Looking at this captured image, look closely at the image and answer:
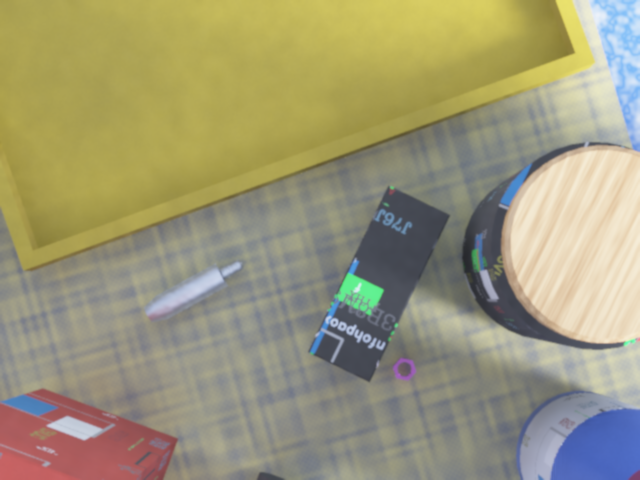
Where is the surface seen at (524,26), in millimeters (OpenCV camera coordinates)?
(97, -101, 703)

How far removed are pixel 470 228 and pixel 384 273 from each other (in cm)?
6.4

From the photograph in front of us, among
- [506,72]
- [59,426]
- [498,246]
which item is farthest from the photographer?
[506,72]

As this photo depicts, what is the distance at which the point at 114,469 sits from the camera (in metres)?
0.550

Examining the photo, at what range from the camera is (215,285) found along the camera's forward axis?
2.269ft

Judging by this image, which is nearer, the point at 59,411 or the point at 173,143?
the point at 59,411

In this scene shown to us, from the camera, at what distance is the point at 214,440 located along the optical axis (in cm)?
70.0

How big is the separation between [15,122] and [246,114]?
0.110 meters

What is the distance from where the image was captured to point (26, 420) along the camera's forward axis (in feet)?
1.929

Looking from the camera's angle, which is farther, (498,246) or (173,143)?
(173,143)

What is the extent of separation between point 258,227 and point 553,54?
0.531ft

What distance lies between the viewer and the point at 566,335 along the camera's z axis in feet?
1.805

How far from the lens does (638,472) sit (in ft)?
1.725

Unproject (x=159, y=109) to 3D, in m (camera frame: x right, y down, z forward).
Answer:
(-0.076, -0.062, 0.703)

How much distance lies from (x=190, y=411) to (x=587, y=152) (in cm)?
24.7

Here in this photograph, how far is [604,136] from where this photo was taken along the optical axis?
27.70 inches

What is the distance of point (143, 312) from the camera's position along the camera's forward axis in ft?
2.305
